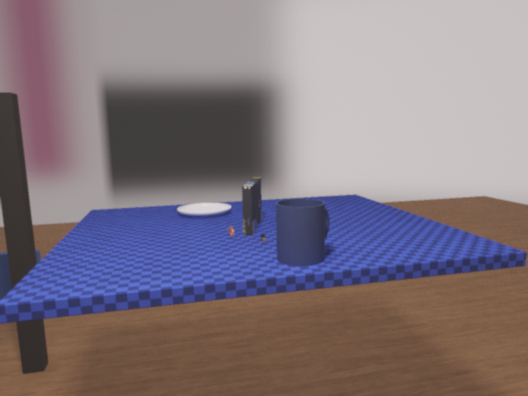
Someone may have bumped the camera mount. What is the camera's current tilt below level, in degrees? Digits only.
9
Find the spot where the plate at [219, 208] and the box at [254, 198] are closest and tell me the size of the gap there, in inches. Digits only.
3.9
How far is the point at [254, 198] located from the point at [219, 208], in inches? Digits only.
12.4
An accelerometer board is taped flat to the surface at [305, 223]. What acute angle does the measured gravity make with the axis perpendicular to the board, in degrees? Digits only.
90
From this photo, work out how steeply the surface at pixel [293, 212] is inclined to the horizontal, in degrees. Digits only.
90
